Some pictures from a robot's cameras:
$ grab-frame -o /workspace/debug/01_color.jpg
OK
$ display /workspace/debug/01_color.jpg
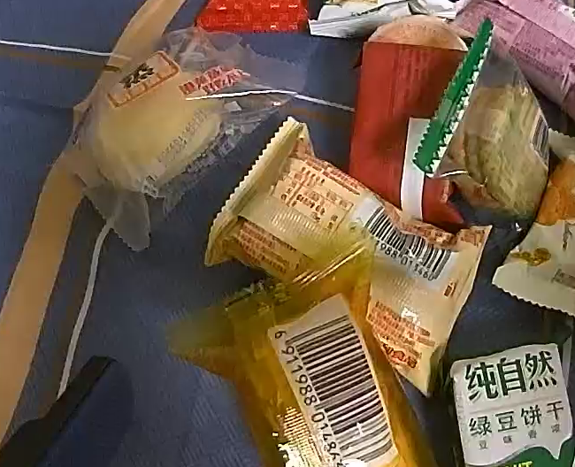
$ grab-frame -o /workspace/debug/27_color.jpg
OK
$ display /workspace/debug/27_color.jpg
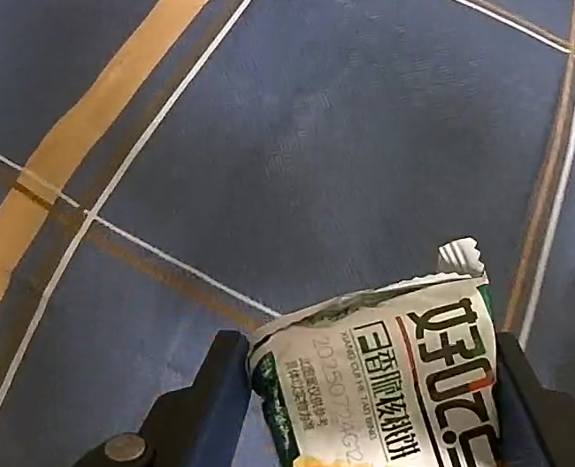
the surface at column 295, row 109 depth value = 10.4 inches
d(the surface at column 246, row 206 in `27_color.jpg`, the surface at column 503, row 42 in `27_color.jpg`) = 7.4 inches
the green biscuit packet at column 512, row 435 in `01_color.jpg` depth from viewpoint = 6.3 inches
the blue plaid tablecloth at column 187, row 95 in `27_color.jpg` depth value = 10.3 inches
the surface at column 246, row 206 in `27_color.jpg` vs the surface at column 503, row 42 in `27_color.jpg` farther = the surface at column 503, row 42 in `27_color.jpg`
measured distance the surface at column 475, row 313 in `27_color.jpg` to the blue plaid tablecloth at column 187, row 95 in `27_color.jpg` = 7.9 inches
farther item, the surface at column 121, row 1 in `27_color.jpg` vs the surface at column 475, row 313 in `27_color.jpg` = the surface at column 121, row 1 in `27_color.jpg`
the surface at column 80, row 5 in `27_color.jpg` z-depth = 11.0 inches
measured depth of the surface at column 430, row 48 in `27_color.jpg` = 11.3 inches
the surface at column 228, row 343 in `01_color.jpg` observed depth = 6.4 inches
